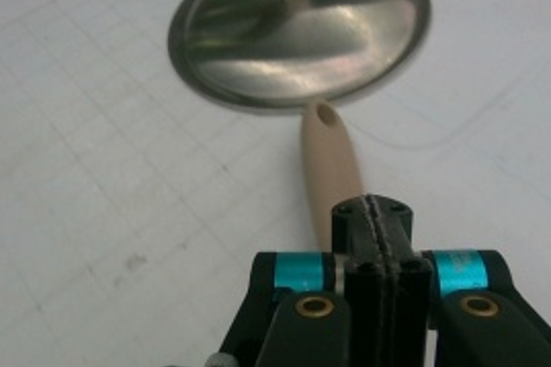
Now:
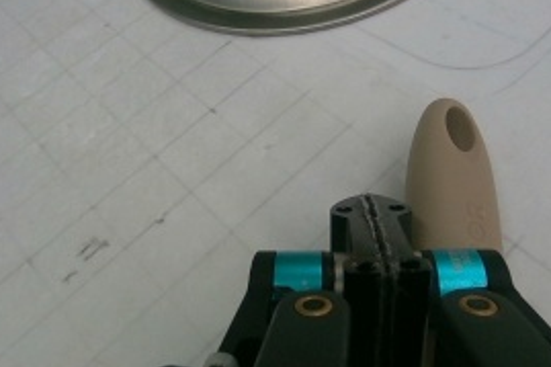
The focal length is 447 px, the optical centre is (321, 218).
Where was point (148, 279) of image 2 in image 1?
[173, 286]
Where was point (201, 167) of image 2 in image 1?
[214, 208]
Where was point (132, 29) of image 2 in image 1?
[169, 102]
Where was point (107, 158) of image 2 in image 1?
[148, 199]
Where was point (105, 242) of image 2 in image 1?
[144, 258]
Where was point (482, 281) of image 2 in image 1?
on the gripper
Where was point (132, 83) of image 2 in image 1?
[167, 143]
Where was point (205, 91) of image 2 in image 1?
[221, 153]
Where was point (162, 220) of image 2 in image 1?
[185, 245]
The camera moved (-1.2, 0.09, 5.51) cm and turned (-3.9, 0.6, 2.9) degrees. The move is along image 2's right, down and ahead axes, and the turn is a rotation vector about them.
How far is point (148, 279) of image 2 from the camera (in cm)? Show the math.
In image 1: (173, 286)
Lens distortion: small
With the camera's turn undone = (173, 286) rotated by (3.9, -0.6, -2.9) degrees = (172, 263)
Shift in x = 172 - 148 = 24 px
Pixels from centre = 172 - 321 = -149 px
Depth = (focal length × move right - pixels from centre × move ahead) / shift = (447 × (-1.2) - (-149) × 5.51) / 24 = (-536.4 - (-820.99)) / 24 = 284.59 / 24 = 11.9 cm
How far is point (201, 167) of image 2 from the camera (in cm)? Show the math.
In image 1: (214, 208)
Lens distortion: small
With the camera's turn undone = (214, 208) rotated by (3.9, -0.6, -2.9) degrees = (208, 183)
Shift in y = 183 - 167 = 16 px
Pixels from centre = 183 - 218 = -35 px
Depth = (focal length × move down - pixels from centre × move ahead) / shift = (447 × 0.09 - (-35) × 5.51) / 16 = (40.23 - (-192.85)) / 16 = 233.08 / 16 = 14.6 cm
